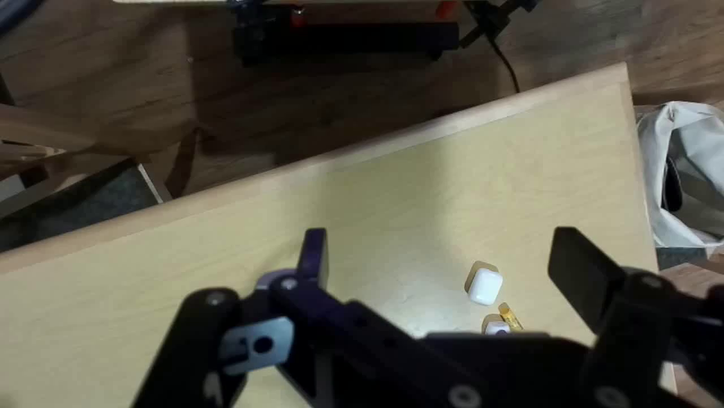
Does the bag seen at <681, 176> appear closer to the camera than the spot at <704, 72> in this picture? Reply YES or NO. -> YES
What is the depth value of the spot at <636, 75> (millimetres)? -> ~1475 mm
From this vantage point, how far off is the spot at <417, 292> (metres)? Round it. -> ~0.65 m
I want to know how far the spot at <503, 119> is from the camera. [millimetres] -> ~624 mm
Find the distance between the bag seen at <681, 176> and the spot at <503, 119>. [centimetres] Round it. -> ~46 cm
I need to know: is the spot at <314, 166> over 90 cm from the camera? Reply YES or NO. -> NO
